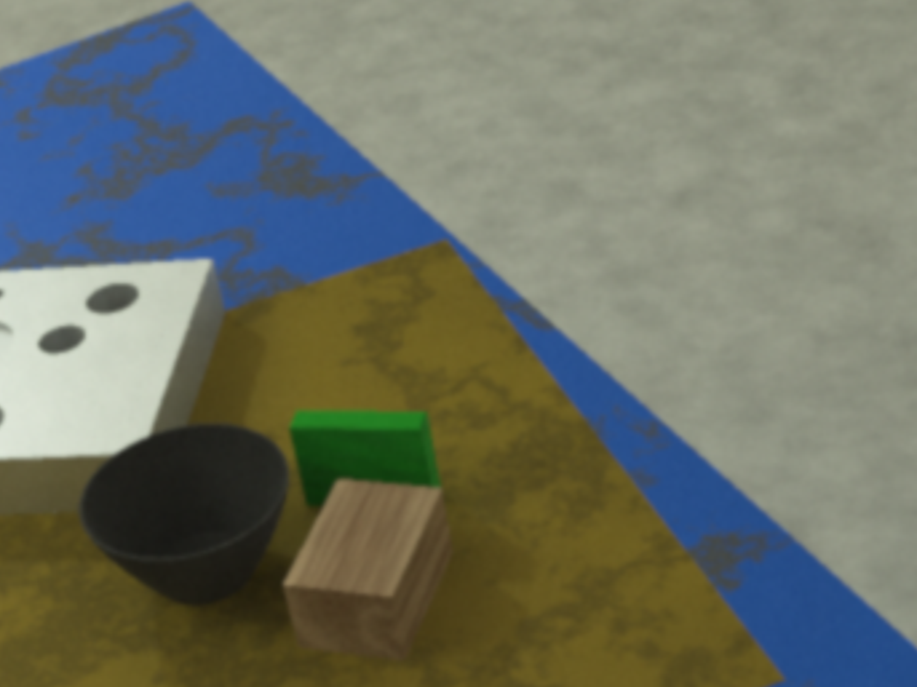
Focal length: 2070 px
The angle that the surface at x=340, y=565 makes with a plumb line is 90°.
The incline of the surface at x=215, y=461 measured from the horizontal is 65°.
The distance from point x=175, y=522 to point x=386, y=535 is 0.103 meters.
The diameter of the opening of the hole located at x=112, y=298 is 0.025 meters.
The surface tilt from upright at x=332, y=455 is 0°.
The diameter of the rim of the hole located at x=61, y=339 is 0.022 meters.
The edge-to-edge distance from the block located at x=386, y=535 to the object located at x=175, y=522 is 0.014 meters.
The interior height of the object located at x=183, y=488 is 0.039 meters.
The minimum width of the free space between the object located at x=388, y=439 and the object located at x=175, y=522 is 0.010 meters.
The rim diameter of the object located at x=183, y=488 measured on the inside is 0.079 meters.
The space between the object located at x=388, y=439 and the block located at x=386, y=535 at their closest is 0.019 meters.
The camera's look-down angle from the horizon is 35°.
